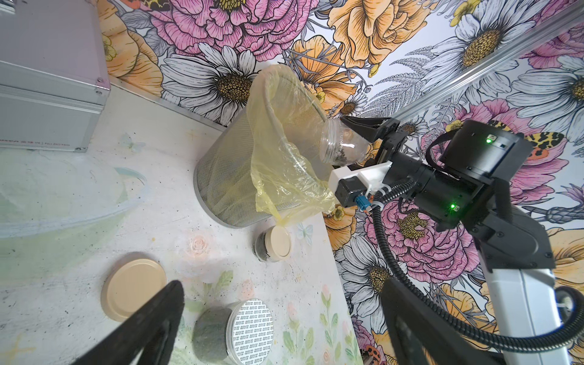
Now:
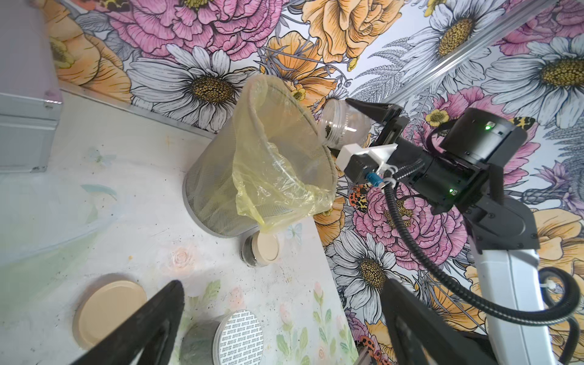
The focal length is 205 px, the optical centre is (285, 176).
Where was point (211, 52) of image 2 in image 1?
[238, 52]
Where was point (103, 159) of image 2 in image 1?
[134, 145]
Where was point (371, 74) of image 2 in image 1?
[392, 81]
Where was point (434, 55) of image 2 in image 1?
[458, 65]
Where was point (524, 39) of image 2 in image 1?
[555, 53]
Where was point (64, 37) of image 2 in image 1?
[110, 32]
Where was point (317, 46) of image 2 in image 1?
[340, 51]
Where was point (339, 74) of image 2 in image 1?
[360, 79]
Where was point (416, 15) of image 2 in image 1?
[442, 24]
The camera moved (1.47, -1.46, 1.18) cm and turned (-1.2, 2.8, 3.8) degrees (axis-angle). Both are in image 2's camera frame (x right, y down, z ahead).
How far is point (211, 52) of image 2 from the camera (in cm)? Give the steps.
Same point in image 1: (238, 52)
Lens distortion: small, but non-square pixels can throw off triangulation
Depth by eye: about 45.2 cm
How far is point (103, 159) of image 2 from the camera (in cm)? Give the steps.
Same point in image 1: (134, 145)
Lens distortion: small
With the camera's turn undone = (134, 145) rotated by (1.2, -2.8, -3.8) degrees = (116, 150)
Shift in x = 116 - 103 = 13 px
Pixels from centre = 116 - 285 = -169 px
Depth = (focal length * move right - pixels from centre * move ahead) / shift = (205 * 1.47 - (-169) * 1.18) / 13 = (301.35 - (-199.42)) / 13 = 500.77 / 13 = 38.5 cm
